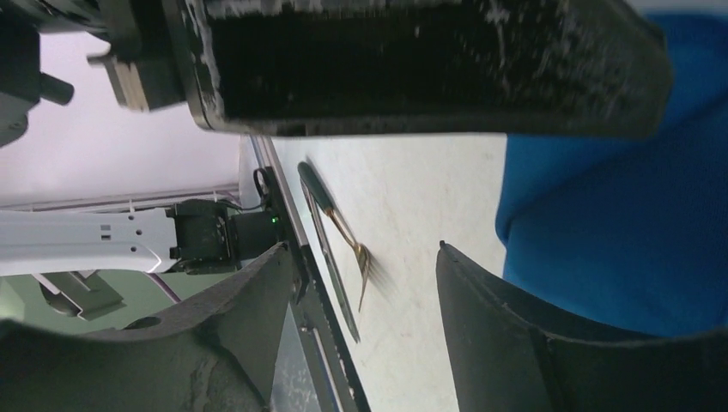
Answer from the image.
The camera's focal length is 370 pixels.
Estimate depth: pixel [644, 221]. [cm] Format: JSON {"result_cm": 11.5}
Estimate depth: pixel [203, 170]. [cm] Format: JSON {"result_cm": 78.9}
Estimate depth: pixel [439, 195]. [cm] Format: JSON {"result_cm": 20.7}
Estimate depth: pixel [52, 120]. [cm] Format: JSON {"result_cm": 58.5}
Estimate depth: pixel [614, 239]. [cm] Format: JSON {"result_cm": 12.3}
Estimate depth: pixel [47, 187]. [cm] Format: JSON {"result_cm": 67.1}
